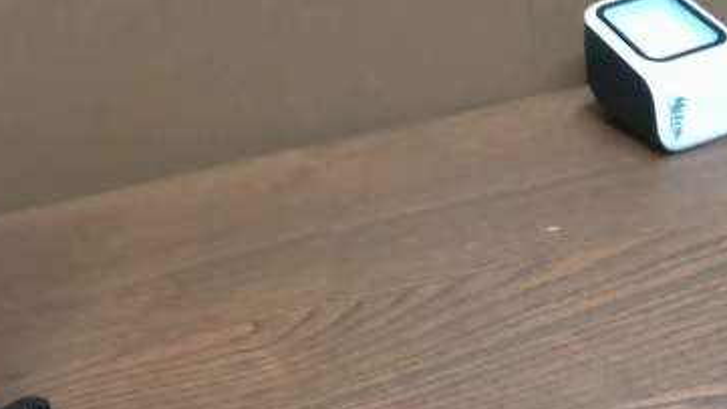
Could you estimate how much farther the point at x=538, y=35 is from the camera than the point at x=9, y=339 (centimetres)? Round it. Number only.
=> 14
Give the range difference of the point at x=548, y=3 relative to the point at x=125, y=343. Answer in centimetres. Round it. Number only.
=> 16
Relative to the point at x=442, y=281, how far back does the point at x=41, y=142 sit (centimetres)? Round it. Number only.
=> 22
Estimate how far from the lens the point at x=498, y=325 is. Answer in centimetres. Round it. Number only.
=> 36
